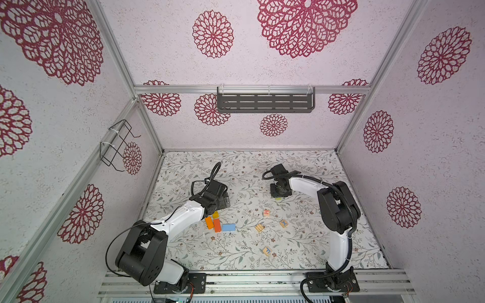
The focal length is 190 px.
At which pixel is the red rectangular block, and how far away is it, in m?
(216, 222), 0.921 m
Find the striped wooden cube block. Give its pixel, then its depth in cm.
(259, 227), 89.4 cm
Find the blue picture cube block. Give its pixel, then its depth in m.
(267, 251), 0.824 m
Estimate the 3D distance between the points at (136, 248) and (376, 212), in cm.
105.6
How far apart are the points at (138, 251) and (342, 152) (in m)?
1.27
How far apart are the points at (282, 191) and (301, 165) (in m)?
0.39
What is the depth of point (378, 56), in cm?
85.1
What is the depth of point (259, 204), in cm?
99.0
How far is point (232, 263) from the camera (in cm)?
80.7
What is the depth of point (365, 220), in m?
0.95
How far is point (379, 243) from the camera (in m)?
0.91
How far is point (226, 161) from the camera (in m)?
1.18
